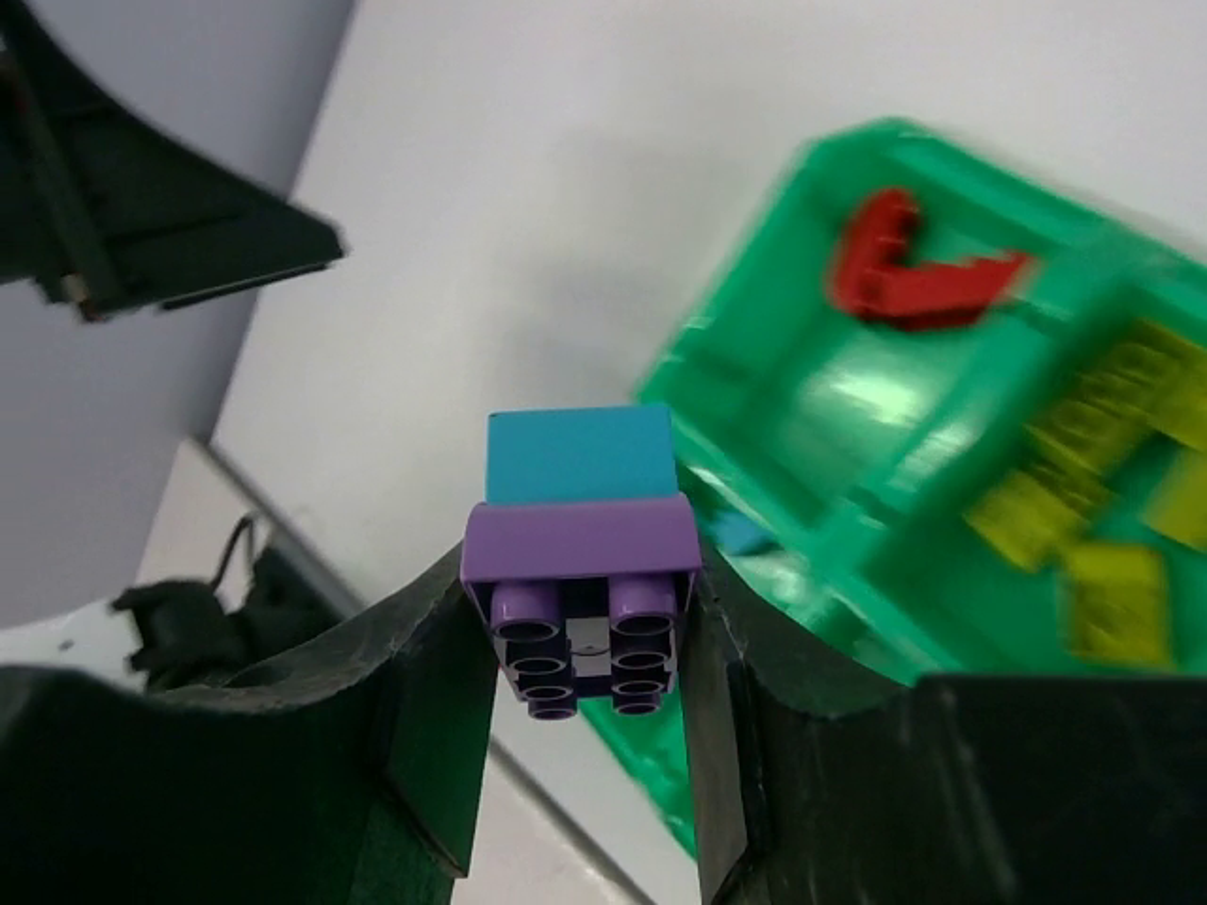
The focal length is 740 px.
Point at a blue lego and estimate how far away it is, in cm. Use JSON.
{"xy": [555, 453], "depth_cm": 12.8}
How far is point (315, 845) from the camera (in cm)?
6.1
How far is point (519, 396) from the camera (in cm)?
51.4
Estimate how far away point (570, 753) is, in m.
0.465
